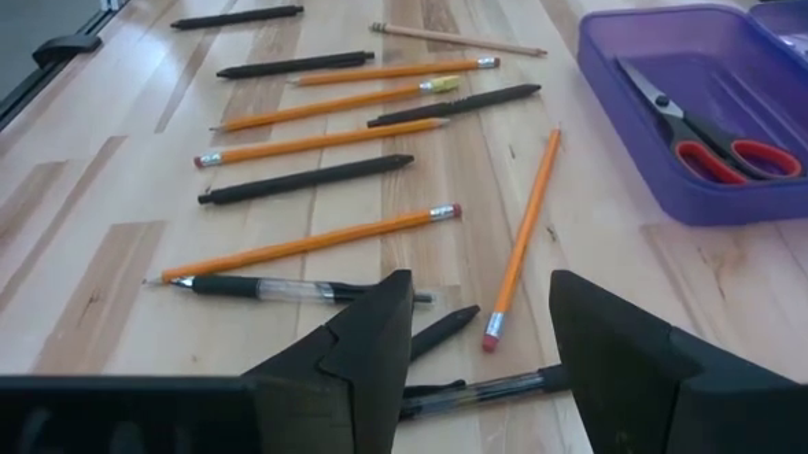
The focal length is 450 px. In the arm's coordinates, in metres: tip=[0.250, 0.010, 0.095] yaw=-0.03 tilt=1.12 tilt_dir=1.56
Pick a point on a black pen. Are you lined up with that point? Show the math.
Black pen: pixel (284, 184)
Where the gripper would land if lowered vertically: (473, 433)
Offset right in the picture ≈ -0.119 m
Offset up in the picture ≈ 0.154 m
Picture right, in the arm's axes = (cos(yaw), sin(yaw)) = (cos(-0.03), sin(-0.03)) = (1.000, -0.030)
Picture up, in the arm's axes = (-sin(yaw), cos(yaw)) = (0.030, 1.000)
Move = offset right * picture right + offset up * picture up = -0.119 * (1.000, -0.030) + 0.154 * (0.030, 1.000) = (-0.114, 0.158) m
Goal = tip + move = (0.250, 0.010) + (-0.114, 0.158) = (0.136, 0.168) m
Distance to move = sqrt((-0.114)^2 + 0.158^2) = 0.195 m
Lined up (within 0.02 m)? 0.195 >= 0.02, so no
